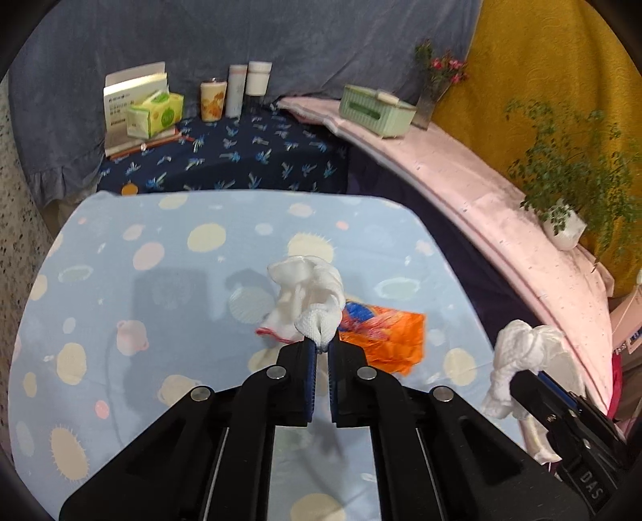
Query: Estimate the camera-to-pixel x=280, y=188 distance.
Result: 662 mm
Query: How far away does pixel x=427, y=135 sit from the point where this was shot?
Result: 868 mm
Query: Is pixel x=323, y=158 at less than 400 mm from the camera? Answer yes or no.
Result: no
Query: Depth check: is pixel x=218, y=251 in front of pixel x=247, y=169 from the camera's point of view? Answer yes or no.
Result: yes
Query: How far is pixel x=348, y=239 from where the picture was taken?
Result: 350 mm
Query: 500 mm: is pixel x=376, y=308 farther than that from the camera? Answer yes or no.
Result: no
